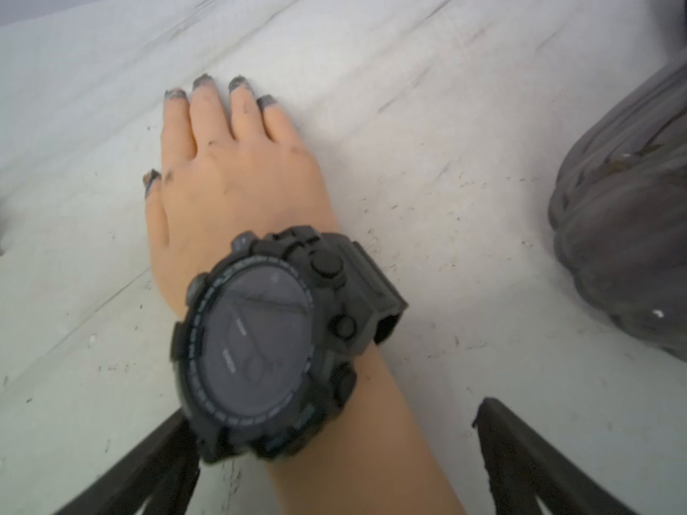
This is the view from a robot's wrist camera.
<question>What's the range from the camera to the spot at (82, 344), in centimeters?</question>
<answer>13 cm</answer>
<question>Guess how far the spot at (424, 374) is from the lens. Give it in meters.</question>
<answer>0.12 m</answer>
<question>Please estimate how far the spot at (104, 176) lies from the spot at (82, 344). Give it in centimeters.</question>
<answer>9 cm</answer>
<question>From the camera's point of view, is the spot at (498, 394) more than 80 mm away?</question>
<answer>Yep</answer>
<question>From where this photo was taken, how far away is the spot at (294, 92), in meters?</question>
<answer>0.18 m</answer>
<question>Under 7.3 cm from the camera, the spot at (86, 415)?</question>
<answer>Nope</answer>
